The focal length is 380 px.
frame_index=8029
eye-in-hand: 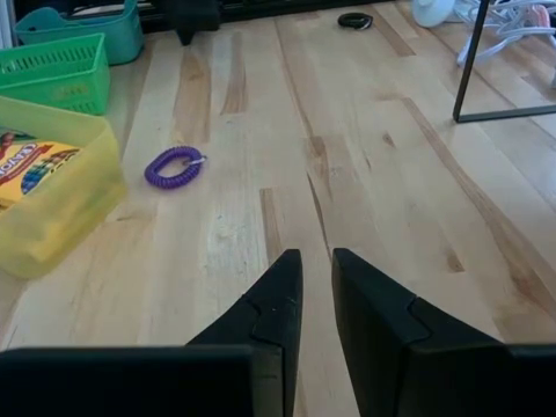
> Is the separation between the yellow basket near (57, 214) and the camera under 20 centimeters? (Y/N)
N.
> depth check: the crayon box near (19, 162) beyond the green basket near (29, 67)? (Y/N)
N.
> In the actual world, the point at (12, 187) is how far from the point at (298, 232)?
Around 22.9 centimeters.
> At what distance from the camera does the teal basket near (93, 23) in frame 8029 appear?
Around 52.7 centimeters.
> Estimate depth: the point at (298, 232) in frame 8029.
Around 28.9 centimeters.
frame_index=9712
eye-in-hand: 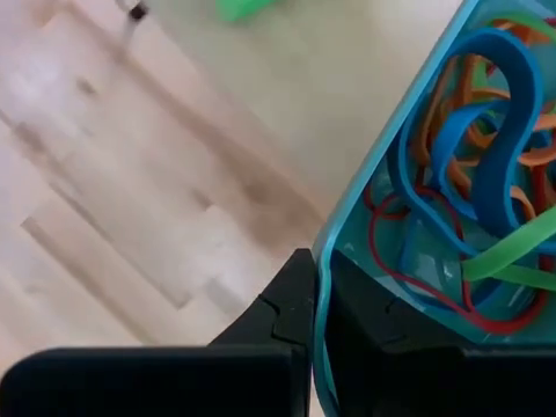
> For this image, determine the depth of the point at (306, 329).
Around 6.3 centimeters.
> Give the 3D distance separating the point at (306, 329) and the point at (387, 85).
Around 16.0 centimeters.
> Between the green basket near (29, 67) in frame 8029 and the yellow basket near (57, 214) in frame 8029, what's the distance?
Around 29.5 centimeters.
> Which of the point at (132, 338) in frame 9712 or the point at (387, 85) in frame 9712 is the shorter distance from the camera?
The point at (387, 85) in frame 9712.
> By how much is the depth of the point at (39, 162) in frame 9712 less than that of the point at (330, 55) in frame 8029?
15.8 centimeters.
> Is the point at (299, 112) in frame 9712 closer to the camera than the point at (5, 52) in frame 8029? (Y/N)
Y.
